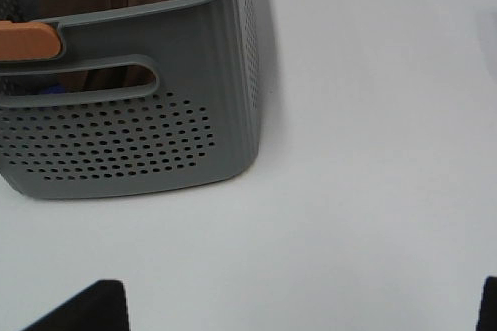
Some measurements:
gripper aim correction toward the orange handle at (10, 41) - left by 17 cm; up by 5 cm
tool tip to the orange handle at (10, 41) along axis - 21 cm
